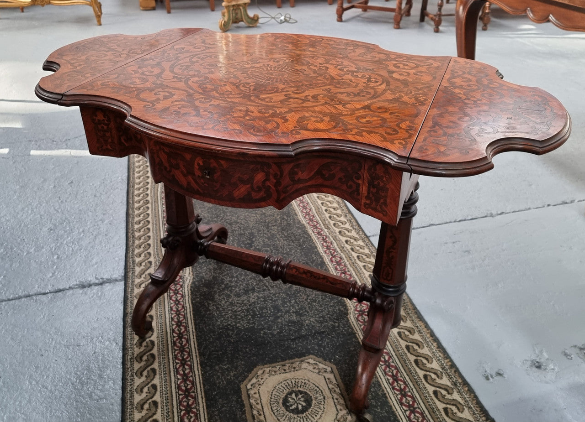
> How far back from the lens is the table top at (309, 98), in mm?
~1563 mm.
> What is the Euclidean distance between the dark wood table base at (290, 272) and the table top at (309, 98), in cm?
~46.8 cm.
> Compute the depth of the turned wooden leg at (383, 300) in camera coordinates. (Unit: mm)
~1755 mm.
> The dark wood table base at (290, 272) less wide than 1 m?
Yep.
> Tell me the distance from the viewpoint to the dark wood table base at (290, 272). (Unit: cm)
~182.7 cm.
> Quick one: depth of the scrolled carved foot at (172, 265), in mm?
~1937 mm.
